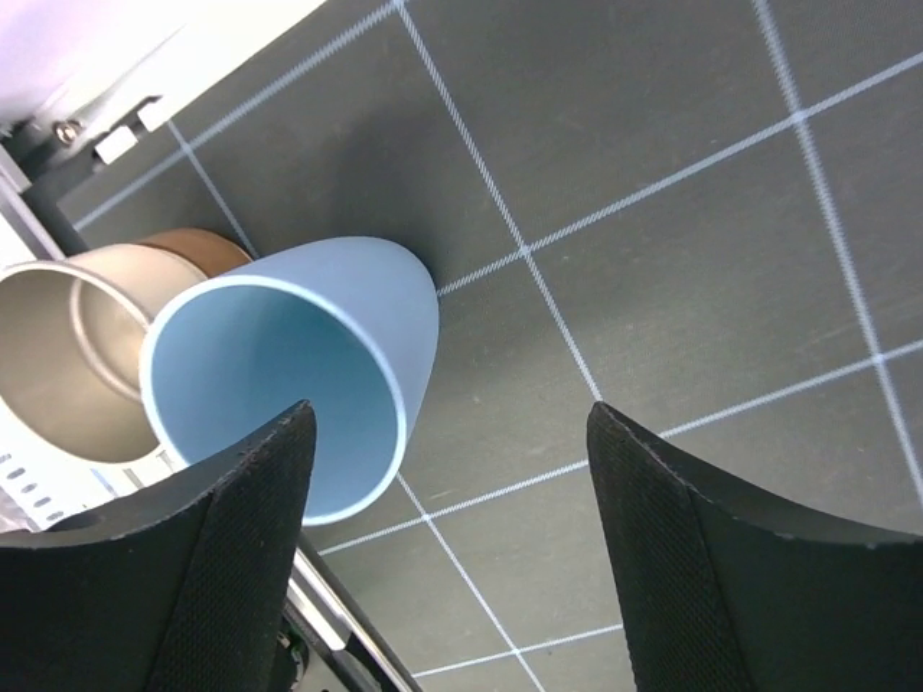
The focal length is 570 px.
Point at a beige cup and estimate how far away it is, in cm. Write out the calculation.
Pixel: (78, 313)
Endpoints: (103, 248), (103, 466)
Size in the image = 466 - 248 = 218 px
Physical size ≈ 7.9 cm
Depth = focal length × physical size / size in the image = 570 × 7.9 / 218 = 20.7 cm
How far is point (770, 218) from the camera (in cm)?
21.3
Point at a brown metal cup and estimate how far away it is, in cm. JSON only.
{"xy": [212, 253], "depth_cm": 22.9}
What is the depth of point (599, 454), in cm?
13.8
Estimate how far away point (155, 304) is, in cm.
18.5
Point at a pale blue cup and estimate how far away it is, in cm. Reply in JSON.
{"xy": [261, 352], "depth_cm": 20.2}
